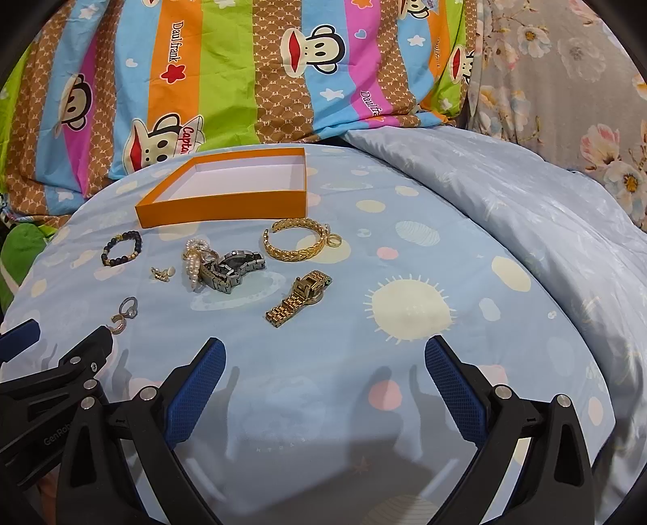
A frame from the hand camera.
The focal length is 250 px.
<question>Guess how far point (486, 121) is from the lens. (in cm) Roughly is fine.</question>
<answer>84 cm.</answer>
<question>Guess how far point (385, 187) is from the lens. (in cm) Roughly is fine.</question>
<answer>35 cm.</answer>
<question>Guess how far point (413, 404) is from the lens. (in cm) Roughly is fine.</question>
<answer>12 cm.</answer>
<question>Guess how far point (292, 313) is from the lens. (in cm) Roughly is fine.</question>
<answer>17 cm.</answer>
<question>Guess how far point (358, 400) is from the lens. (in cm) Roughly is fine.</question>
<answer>13 cm.</answer>
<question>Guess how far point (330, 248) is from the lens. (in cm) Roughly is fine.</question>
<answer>23 cm.</answer>
